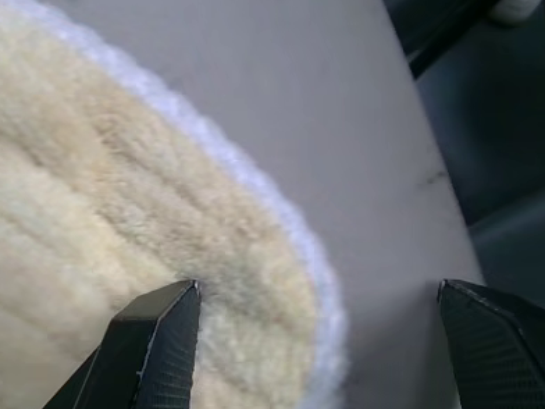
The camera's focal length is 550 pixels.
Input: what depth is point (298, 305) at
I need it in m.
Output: Roughly 0.097 m from the viewpoint.
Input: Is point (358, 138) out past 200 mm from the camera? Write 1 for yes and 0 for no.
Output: 0
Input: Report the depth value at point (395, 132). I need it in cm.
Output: 11.4 cm, roughly.
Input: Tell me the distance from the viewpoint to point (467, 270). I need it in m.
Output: It's roughly 0.105 m from the lens.
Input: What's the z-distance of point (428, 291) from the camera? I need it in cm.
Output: Roughly 10.3 cm from the viewpoint.
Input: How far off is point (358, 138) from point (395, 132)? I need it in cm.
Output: Best guess: 0.8 cm.
